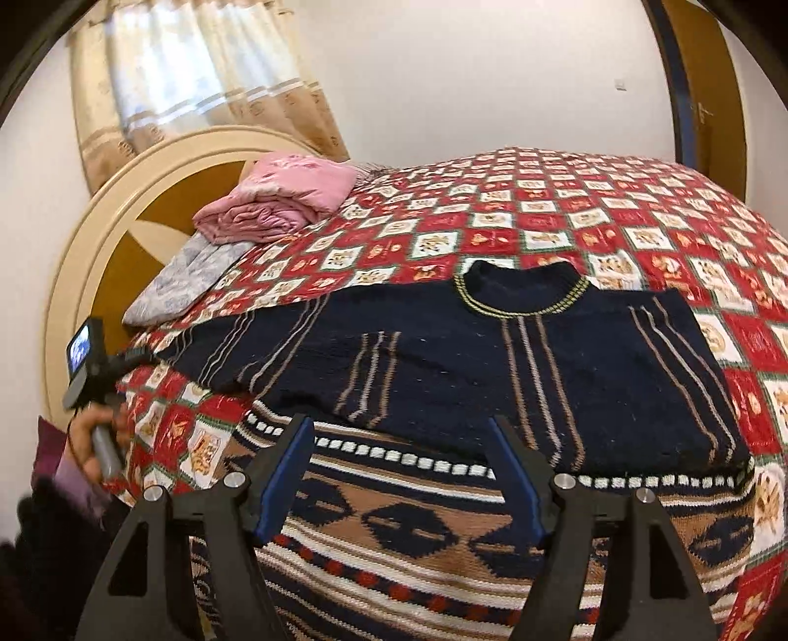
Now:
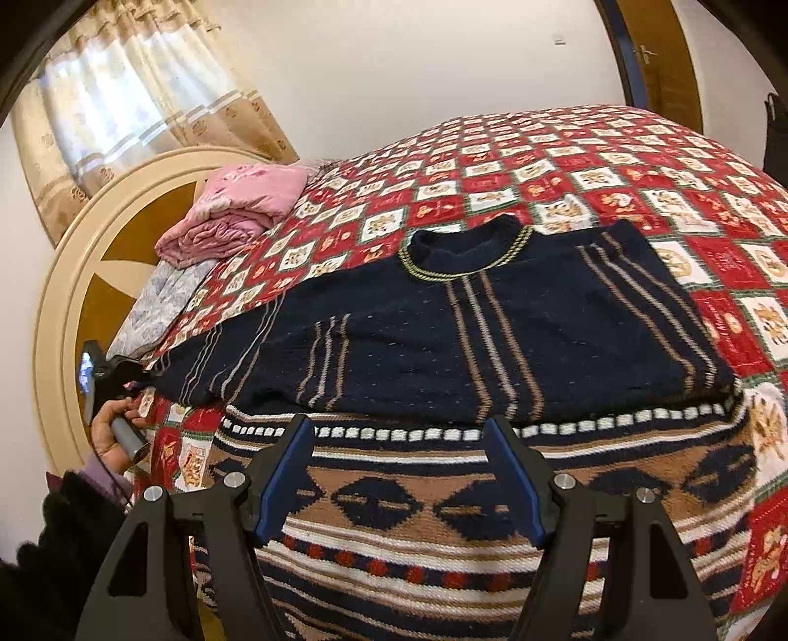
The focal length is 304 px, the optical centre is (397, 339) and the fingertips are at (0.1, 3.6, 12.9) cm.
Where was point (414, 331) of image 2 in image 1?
[467, 363]
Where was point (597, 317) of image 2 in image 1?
[639, 380]
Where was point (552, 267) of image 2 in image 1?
[604, 324]
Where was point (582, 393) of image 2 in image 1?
[619, 452]
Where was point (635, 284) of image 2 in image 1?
[677, 354]
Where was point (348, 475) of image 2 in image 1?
[383, 497]
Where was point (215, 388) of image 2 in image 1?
[244, 379]
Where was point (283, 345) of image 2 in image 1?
[323, 350]
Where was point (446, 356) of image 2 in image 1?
[497, 394]
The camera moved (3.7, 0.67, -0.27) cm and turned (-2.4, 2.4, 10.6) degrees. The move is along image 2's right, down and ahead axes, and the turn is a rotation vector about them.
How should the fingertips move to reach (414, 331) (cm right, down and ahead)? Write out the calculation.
Match in image 1: (467, 363)
Lens distortion: small
Without the rotation = (467, 363) rotated by (2.4, -2.4, -10.6) degrees = (456, 338)
Disparity in x = 456 - 414 = 42 px
Pixels from centre = 456 - 397 = 59 px
Depth = (focal length * move right - pixels from centre * move ahead) / disparity = (304 * 3.7 - 59 * (-0.27)) / 42 = (1124.8 - (-15.93)) / 42 = 1140.73 / 42 = 27.2 cm
Right of the camera = (x - centre x) * depth / focal length = (414 - 397) * 27.2 / 304 = 1.5 cm
Down from the camera = (y - centre y) * depth / focal length = (331 - 339) * 27.2 / 304 = -0.7 cm
From the fingertips = (right, down, depth) - fingertips = (1.5, -0.7, 27.2) - (0.1, 3.6, 12.9) = (1.4, -4.3, 14.3) cm
Between the fingers? no
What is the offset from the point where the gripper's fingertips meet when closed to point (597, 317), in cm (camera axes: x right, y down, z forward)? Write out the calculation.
Match in image 1: (639, 380)
Lens distortion: too large to triangulate
Depth: about 19.7 cm
Right of the camera: about 15.4 cm
Down from the camera: about -1.7 cm
From the fingertips = (right, down, depth) - fingertips = (15.4, -1.7, 19.7) - (0.1, 3.6, 12.9) = (15.3, -5.3, 6.8) cm
Between the fingers? no
